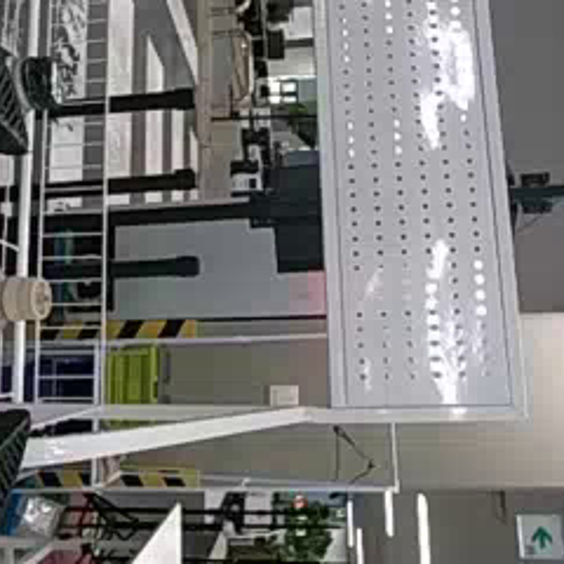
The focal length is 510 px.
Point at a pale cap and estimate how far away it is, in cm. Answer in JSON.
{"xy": [27, 301], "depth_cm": 34.2}
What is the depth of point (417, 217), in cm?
53.5
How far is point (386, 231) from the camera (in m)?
0.536
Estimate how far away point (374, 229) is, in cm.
53.8
